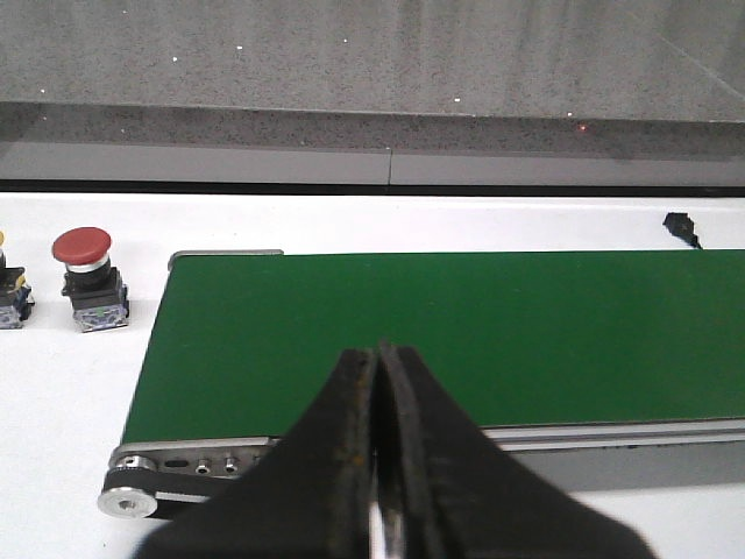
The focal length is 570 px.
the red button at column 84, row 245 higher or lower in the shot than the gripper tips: Higher.
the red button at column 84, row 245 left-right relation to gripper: Left.
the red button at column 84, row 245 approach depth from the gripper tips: 289 millimetres.
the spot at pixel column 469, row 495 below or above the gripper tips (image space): Below.
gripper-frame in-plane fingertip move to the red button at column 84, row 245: Left: 199 millimetres, then down: 64 millimetres.
